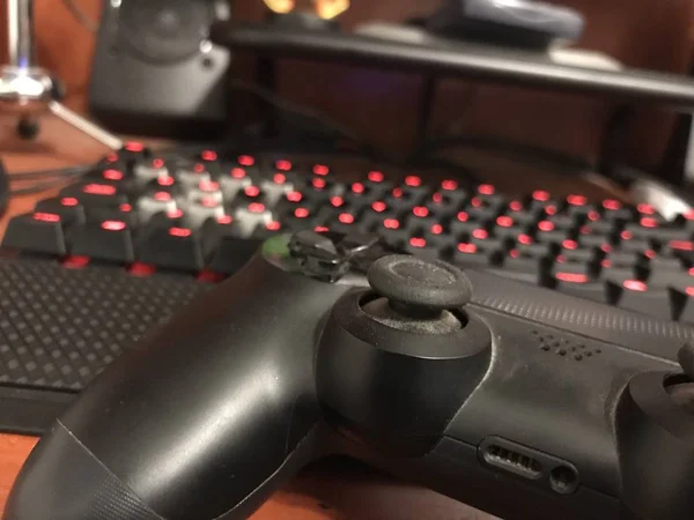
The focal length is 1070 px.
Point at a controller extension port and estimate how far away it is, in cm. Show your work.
Location: (529, 465)
Edge pixels: (479, 446), (578, 483)
Apparent span = √((578 − 479)² + (483 − 446)²) = 106 px
Actual span ≈ 1.9 cm
Distance = focal length × actual span / apparent span = 1070 × 1.9 / 106 = 19.2 cm
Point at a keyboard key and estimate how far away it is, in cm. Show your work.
Location: (172, 249)
Edge pixels: (138, 243), (209, 253)
Apparent span = √((209 − 138)² + (253 − 243)²) = 72 px
Actual span ≈ 1.8 cm
Distance = focal length × actual span / apparent span = 1070 × 1.8 / 72 = 26.8 cm
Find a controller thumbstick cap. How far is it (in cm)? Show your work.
Location: (420, 283)
Edge pixels: (368, 273), (471, 294)
Apparent span = √((471 − 368)² + (294 − 273)²) = 105 px
Actual span ≈ 2.0 cm
Distance = focal length × actual span / apparent span = 1070 × 2.0 / 105 = 20.4 cm
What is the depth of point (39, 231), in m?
0.267
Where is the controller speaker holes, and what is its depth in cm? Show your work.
Location: (563, 347)
Edge pixels: (532, 336), (600, 353)
Apparent span = √((600 − 532)² + (353 − 336)²) = 70 px
Actual span ≈ 1.4 cm
Distance = focal length × actual span / apparent span = 1070 × 1.4 / 70 = 21.4 cm
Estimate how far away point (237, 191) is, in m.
0.313
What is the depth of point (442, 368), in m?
0.192
